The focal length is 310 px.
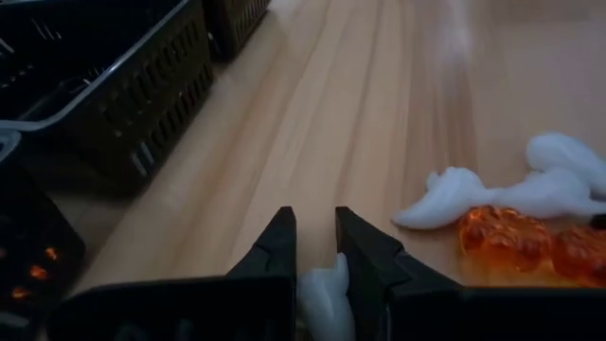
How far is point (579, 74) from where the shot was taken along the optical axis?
4.90 inches

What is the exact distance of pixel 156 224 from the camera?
4.53 inches

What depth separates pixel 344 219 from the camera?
3.81 inches

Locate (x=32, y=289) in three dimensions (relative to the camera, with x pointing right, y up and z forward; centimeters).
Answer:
(-8.4, -3.6, 9.3)

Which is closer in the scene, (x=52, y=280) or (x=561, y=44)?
(x=52, y=280)

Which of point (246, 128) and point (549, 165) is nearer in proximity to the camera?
point (549, 165)

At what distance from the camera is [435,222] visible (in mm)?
88

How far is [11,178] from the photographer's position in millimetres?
86

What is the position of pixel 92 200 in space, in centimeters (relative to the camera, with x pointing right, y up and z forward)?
(-9.0, -1.1, 12.8)

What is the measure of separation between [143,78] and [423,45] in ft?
0.43

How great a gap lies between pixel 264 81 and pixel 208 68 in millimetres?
35

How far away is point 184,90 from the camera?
0.15 metres

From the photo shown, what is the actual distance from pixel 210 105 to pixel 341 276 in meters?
0.11

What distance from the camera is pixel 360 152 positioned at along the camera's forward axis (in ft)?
0.38

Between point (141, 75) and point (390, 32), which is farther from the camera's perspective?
point (390, 32)

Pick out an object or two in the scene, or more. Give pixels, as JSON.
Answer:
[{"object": "wooden counter", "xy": [312, 114]}]

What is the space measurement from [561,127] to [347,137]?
0.249ft

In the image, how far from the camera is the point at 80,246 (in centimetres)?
10.8
